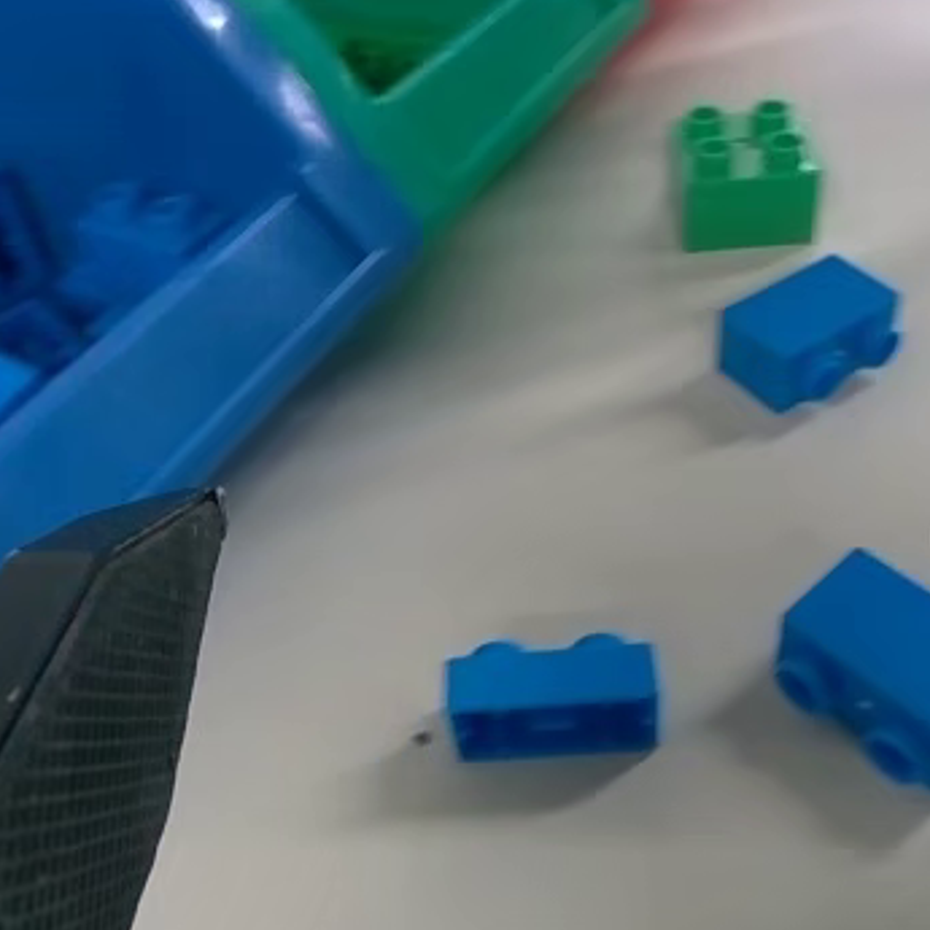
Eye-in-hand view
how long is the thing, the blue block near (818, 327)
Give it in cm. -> 3.7 cm
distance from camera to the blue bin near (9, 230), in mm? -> 259 mm
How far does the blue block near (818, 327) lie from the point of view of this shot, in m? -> 0.213 m
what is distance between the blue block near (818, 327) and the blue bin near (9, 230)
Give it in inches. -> 7.6 in
